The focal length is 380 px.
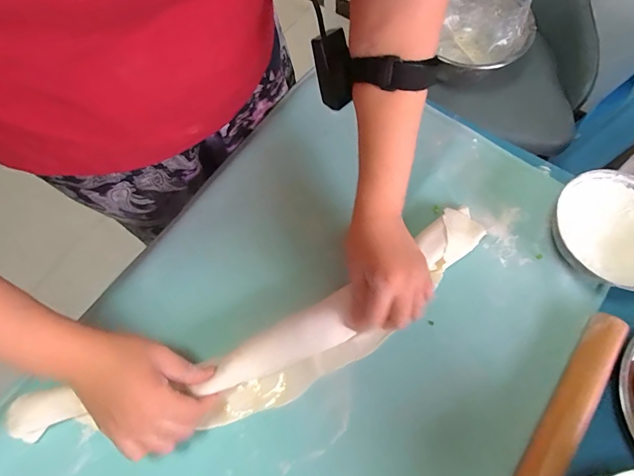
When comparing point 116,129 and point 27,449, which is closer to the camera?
point 116,129

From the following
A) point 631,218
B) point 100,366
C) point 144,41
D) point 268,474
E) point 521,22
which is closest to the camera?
point 144,41

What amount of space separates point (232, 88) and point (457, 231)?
0.302 m

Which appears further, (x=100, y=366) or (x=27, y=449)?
(x=27, y=449)

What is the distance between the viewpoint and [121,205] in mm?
482

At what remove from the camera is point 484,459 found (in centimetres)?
38.3

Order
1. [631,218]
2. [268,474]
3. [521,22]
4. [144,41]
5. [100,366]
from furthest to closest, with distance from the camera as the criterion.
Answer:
[521,22] > [631,218] > [268,474] > [100,366] > [144,41]

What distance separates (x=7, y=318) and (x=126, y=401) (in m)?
0.109

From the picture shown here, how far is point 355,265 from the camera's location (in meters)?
0.388

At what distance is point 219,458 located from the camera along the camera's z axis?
0.388 m

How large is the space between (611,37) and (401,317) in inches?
50.79

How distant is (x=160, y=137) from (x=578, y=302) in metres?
0.489

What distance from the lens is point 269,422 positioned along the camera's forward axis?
15.66 inches

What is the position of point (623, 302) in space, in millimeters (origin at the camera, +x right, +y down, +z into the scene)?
(362, 75, 431)

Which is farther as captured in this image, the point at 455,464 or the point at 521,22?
the point at 521,22

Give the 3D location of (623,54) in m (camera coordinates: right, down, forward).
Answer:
(0.915, -0.548, 1.064)

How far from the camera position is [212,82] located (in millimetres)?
369

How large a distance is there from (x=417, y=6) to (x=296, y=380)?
0.350 metres

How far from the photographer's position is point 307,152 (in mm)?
544

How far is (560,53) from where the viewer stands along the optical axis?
892 mm

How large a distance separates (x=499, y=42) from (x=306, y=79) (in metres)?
0.533

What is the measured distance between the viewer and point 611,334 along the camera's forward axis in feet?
1.245

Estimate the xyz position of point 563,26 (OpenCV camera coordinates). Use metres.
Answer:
(0.612, -0.525, 0.890)
